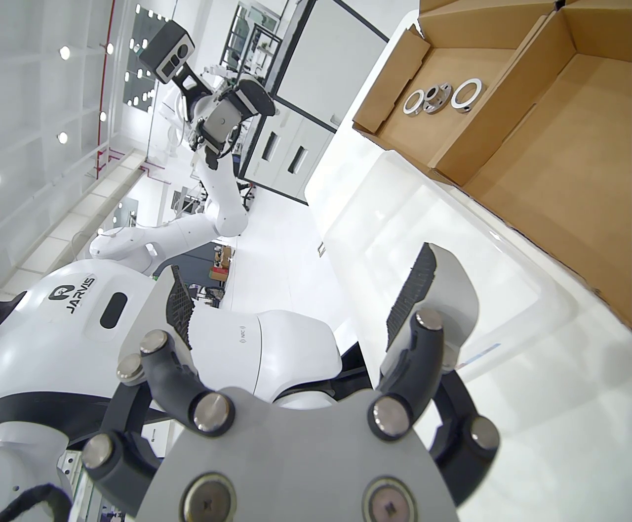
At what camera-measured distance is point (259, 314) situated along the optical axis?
0.560m

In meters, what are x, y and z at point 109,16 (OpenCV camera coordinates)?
(-3.773, -4.595, 4.158)

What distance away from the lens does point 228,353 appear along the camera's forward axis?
1.442ft

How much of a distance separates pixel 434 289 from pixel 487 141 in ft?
1.086

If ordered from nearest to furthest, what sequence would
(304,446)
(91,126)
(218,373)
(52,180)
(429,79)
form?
(304,446)
(218,373)
(429,79)
(52,180)
(91,126)

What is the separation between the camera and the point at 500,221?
0.921 feet

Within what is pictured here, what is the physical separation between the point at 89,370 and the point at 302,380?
13.49 inches

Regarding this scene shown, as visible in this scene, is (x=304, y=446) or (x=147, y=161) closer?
(x=304, y=446)

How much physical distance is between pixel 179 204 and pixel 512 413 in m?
6.267

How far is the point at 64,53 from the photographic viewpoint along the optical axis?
3533 millimetres

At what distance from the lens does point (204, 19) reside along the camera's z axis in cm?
476.6

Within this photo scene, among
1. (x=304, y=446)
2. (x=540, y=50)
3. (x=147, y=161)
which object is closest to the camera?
(x=304, y=446)

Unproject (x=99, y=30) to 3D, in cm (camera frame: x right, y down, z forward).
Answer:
(-389.1, -421.2, 409.5)

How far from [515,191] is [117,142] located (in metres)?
7.624

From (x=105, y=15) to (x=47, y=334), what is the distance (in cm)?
687.0

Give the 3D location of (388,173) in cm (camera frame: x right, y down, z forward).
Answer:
(14.0, -12.9, 38.9)

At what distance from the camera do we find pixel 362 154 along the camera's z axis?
0.612m

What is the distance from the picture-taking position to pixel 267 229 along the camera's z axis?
386.2cm

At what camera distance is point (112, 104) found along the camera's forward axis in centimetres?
512.8

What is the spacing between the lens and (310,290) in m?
2.175

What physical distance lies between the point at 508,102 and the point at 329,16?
0.833 m

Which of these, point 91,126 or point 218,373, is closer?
point 218,373

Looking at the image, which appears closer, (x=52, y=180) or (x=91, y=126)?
(x=52, y=180)
